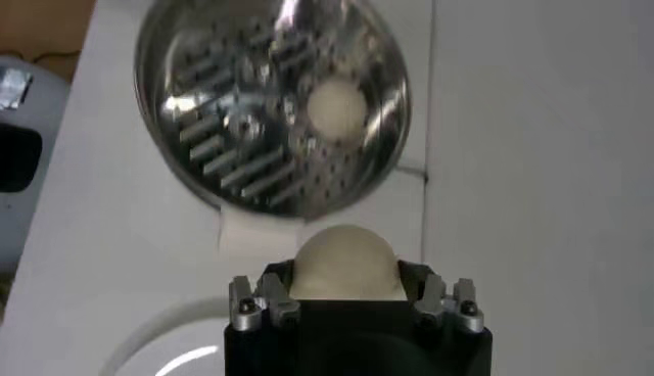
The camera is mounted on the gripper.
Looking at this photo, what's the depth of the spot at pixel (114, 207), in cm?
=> 49.9cm
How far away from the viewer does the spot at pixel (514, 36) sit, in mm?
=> 800mm
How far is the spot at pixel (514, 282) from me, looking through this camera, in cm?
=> 66.4cm
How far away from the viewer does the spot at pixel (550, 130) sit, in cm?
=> 77.9cm
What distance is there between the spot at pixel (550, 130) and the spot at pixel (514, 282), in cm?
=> 37.5cm
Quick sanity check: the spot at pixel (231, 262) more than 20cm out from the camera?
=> yes
